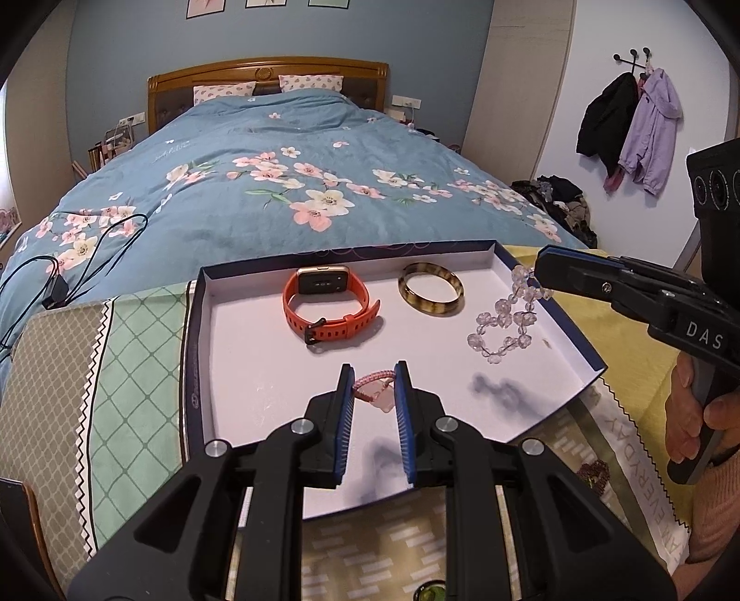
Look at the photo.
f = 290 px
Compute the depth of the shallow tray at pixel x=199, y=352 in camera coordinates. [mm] approximately 161 mm
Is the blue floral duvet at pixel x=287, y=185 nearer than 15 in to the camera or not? nope
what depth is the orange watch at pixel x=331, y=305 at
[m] approximately 0.228 m
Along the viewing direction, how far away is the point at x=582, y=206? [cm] approximately 127.5 cm
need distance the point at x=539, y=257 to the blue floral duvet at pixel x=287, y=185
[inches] approximately 19.3 in
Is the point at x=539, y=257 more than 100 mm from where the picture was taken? yep
